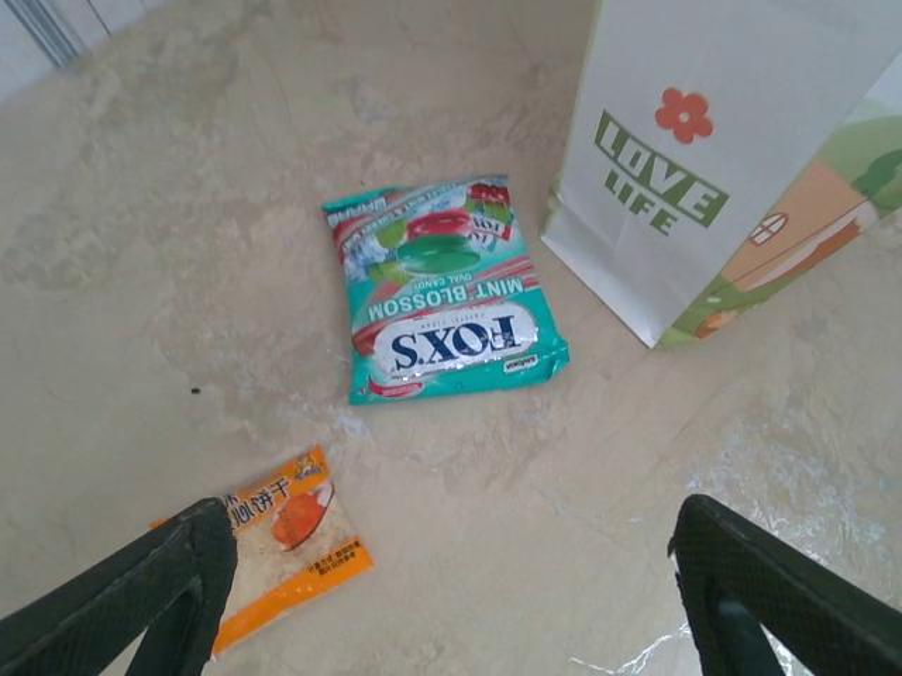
sensor-to-teal mint packet seen at (444,289) distance = 33.3 cm.
the teal mint packet seen at (444,289) breadth = 12.0 cm.
